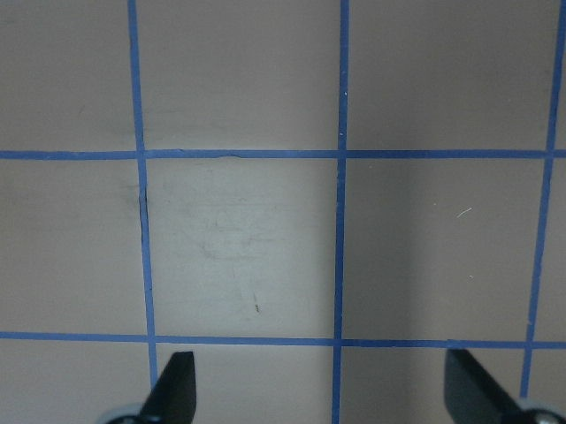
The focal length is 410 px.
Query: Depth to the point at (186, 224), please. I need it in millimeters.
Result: I'd estimate 504 mm.
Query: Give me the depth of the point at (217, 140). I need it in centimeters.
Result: I'd estimate 48.6 cm.
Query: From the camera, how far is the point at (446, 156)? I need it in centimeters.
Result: Its depth is about 47.9 cm.
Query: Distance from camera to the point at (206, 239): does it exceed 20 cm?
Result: Yep
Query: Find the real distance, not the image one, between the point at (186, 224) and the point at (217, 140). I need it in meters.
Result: They're about 0.110 m apart.
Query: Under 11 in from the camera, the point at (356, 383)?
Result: Nope
